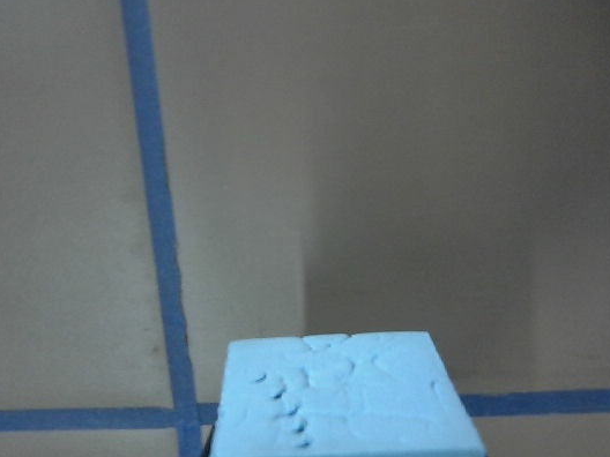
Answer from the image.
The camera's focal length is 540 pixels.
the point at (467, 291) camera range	0.199 m.
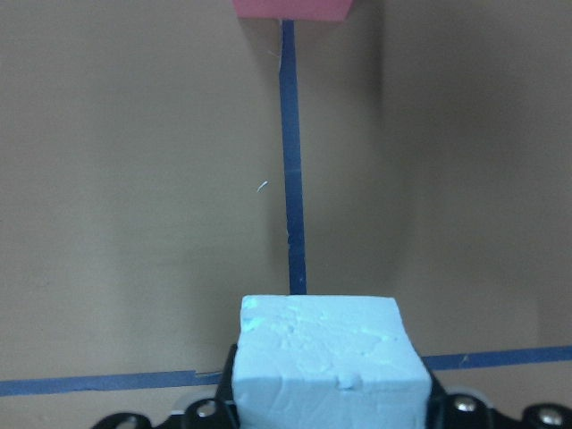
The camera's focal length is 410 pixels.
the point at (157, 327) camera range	0.246 m.
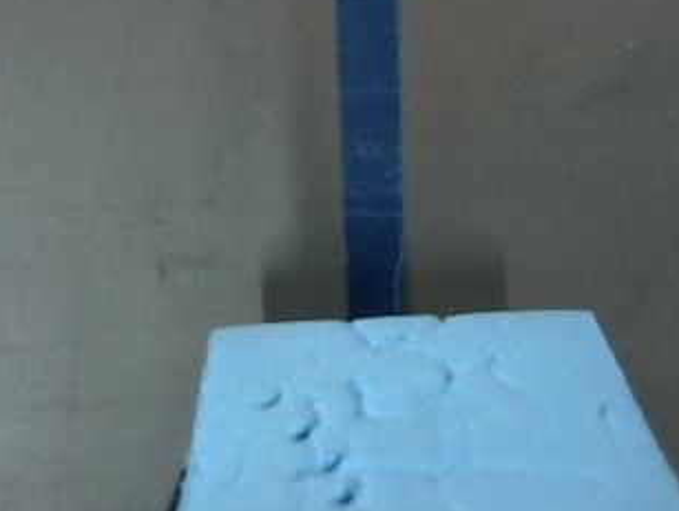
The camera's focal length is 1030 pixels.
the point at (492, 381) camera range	0.140 m.
